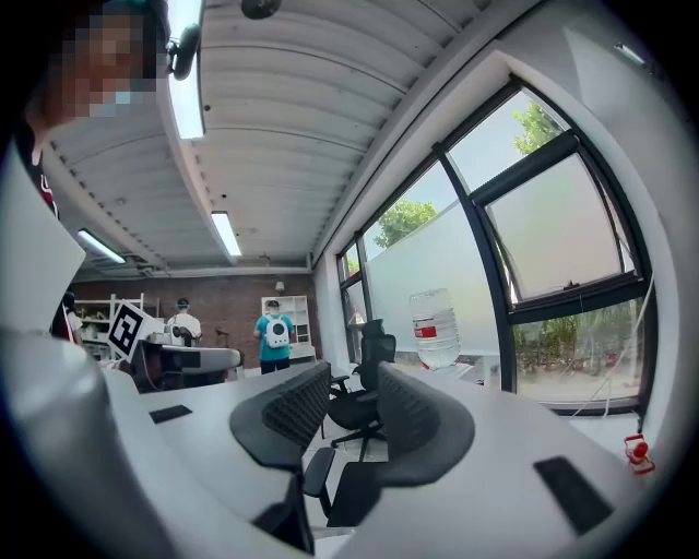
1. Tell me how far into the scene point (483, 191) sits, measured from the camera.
I'd estimate 93.0 centimeters.
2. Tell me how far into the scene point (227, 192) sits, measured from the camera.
I'd estimate 178.1 centimeters.
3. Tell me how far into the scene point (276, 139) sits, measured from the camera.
I'd estimate 129.2 centimeters.
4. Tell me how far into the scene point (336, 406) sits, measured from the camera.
I'd estimate 133.2 centimeters.
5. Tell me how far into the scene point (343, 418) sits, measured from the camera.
I'd estimate 109.9 centimeters.
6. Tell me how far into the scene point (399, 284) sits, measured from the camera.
I'd estimate 201.9 centimeters.
